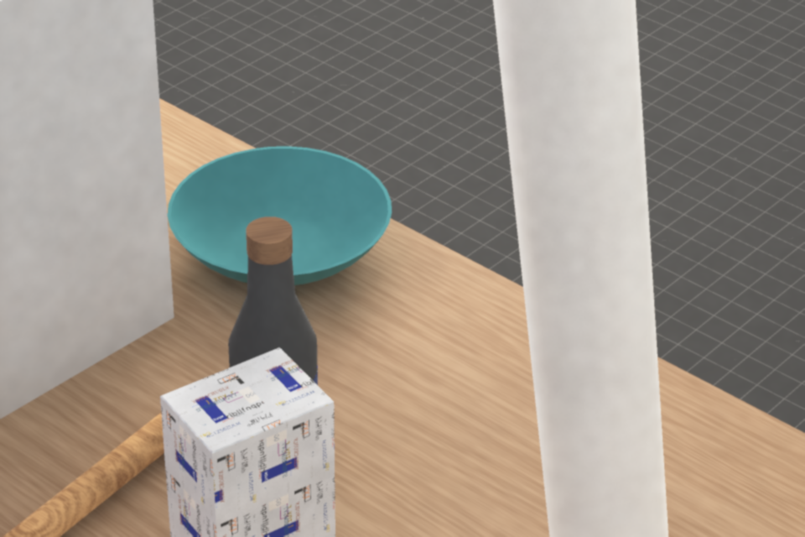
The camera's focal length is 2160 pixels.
Seen from the camera, which is farther off, pixel (x=340, y=242) or pixel (x=218, y=518)? pixel (x=340, y=242)
Does the bowl near (x=291, y=190) fall at a range of less than 0.8m from the camera? Reply YES or NO. NO
At what distance from the camera does pixel (x=647, y=19) appear in metres? 3.39m
Find which of pixel (x=698, y=132) and pixel (x=58, y=323) lies farther from the camera. pixel (x=698, y=132)
What's the length of the vector from pixel (x=58, y=323) to the bowl near (x=291, y=190) in metres? 0.29m
